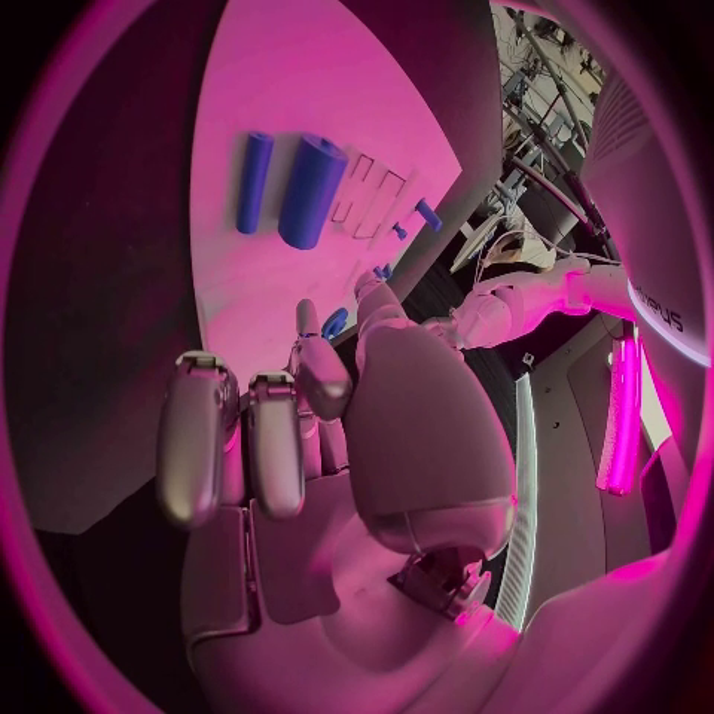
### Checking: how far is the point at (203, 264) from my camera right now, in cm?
11.2 cm

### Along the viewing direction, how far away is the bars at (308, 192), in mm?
108 mm

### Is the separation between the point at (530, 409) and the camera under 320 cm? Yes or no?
yes

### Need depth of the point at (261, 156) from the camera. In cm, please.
7.8 cm

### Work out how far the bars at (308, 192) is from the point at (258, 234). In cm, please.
5.0 cm

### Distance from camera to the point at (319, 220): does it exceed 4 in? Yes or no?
yes

